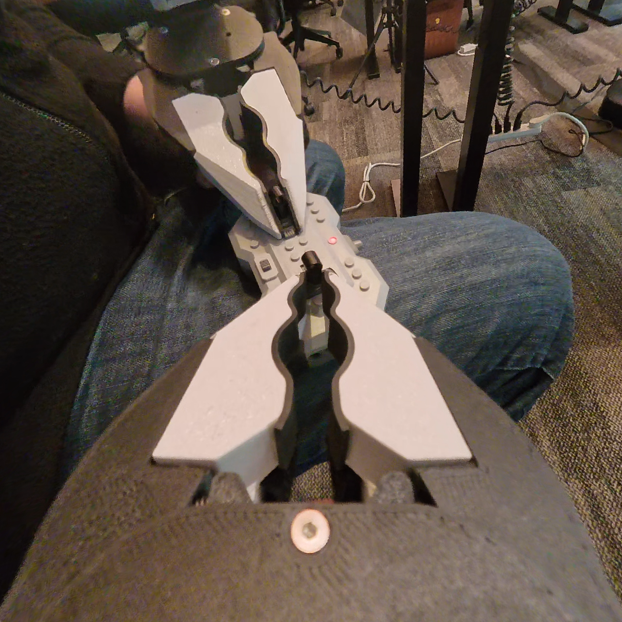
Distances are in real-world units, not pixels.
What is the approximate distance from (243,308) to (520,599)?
0.16 m

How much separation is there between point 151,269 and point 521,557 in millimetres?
218

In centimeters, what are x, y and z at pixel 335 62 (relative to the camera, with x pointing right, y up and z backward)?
(18.8, 193.8, -249.6)

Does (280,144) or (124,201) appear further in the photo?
(124,201)

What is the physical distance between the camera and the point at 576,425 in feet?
2.33

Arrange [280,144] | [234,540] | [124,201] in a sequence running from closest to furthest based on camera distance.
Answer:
[234,540] < [280,144] < [124,201]

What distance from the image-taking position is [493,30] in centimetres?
72.7

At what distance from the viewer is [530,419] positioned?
0.74 meters

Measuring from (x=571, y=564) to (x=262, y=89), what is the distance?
226 millimetres

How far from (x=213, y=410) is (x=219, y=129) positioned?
16.4 cm

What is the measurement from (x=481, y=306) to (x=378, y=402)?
15.1 cm

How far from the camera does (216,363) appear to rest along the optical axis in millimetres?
86

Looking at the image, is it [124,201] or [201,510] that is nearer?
[201,510]

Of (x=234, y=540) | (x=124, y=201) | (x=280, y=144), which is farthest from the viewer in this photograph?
(x=124, y=201)

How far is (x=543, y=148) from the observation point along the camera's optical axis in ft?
4.34

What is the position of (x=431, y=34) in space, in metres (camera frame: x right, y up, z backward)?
(0.765, 1.762, -2.031)

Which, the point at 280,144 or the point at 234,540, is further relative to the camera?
the point at 280,144

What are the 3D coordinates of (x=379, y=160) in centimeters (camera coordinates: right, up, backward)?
(32.5, 71.8, -152.5)

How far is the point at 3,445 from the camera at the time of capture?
0.15 meters

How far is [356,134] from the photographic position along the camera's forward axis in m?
1.73

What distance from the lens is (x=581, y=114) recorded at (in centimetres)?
140.1

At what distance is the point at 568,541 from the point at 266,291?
135mm

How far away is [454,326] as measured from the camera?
19.3cm
